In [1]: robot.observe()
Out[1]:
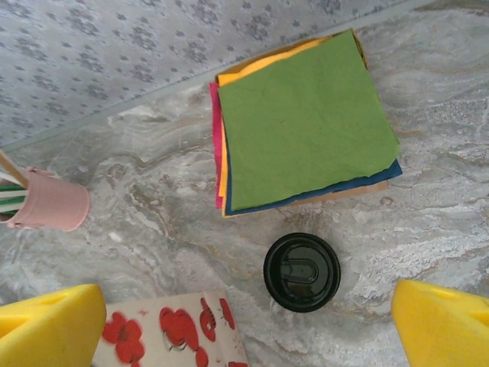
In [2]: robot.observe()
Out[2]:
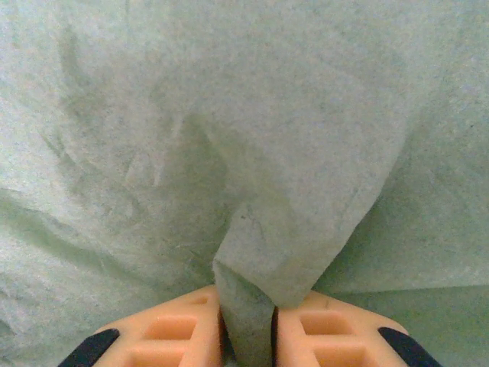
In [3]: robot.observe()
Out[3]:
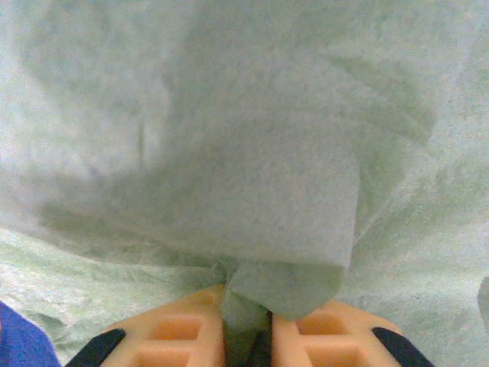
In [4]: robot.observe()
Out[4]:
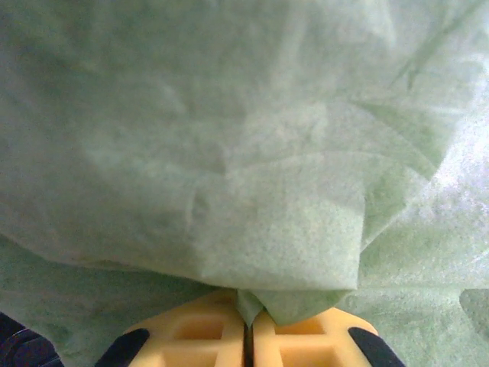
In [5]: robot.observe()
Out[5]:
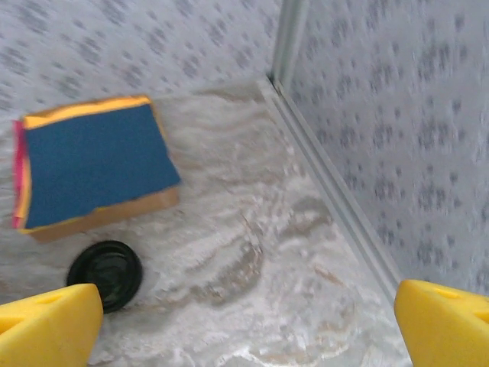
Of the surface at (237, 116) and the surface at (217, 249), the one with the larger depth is the surface at (237, 116).
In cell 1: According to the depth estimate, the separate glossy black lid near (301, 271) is 36.0 centimetres from the camera.
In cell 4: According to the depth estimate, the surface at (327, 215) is 6.6 centimetres from the camera.
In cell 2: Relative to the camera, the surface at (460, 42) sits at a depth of 6.5 centimetres.
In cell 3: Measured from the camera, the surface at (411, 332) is 10.6 centimetres away.
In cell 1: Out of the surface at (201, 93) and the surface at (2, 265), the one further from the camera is the surface at (2, 265).
